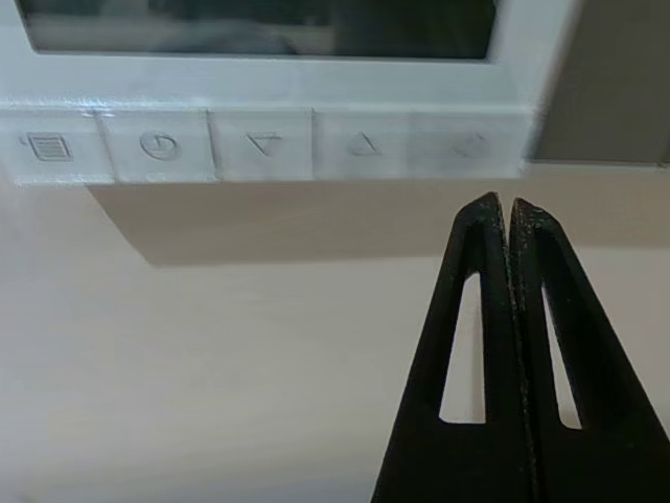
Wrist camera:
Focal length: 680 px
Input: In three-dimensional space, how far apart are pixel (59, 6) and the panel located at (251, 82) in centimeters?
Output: 2.6 cm
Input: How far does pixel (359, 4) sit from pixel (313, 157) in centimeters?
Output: 2.9 cm
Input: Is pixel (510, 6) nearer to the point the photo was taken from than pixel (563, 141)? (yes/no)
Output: yes
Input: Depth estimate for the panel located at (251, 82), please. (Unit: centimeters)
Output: 10.6 cm
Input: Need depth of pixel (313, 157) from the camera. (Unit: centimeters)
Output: 11.7 cm
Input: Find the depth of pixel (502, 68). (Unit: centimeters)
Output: 10.5 cm
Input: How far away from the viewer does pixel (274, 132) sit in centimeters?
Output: 11.3 cm
